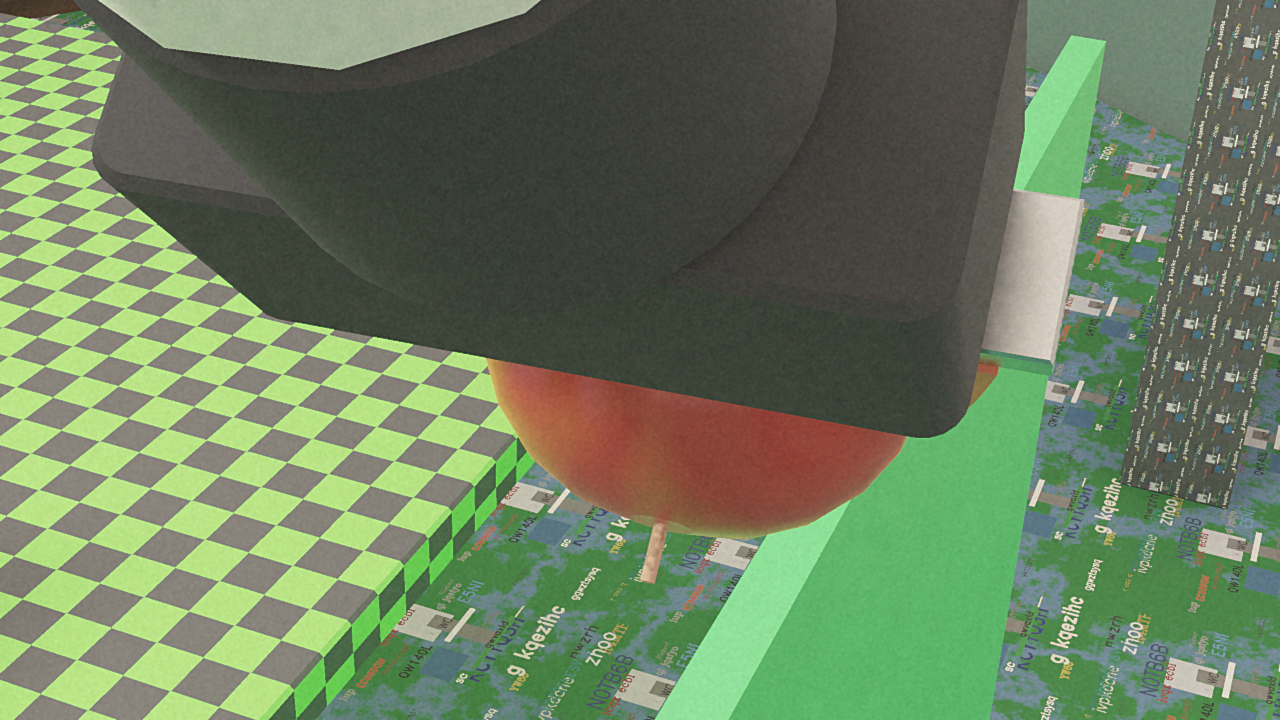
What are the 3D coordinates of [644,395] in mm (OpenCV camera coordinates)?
(1, 6, 284)

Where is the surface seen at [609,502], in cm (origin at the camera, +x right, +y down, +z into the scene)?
(-0.5, 2.4, 30.8)

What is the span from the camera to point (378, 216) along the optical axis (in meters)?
0.169

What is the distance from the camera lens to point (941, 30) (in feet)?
0.652

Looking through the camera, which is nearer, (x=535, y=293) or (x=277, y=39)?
(x=277, y=39)

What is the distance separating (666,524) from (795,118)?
0.133 metres

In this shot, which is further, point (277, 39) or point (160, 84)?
point (160, 84)

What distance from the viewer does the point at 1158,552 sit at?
1972 mm

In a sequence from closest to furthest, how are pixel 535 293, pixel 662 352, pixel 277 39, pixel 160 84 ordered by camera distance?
pixel 277 39 < pixel 160 84 < pixel 535 293 < pixel 662 352

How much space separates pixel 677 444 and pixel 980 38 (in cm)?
10.6

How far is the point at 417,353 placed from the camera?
0.944 m

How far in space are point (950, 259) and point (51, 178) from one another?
1.004 m

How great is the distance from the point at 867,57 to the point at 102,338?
0.808 metres

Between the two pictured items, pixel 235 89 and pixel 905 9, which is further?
pixel 905 9

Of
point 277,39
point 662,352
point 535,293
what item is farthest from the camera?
point 662,352

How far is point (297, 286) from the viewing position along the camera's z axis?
0.239 metres

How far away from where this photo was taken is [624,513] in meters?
0.311

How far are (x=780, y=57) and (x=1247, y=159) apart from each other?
5.860 feet

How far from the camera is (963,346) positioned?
212mm

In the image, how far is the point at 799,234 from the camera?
195 mm

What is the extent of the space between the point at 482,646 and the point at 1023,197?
5.246 ft

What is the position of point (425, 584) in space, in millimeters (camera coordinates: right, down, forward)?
(-97, 101, 818)

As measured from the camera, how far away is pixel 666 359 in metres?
0.229
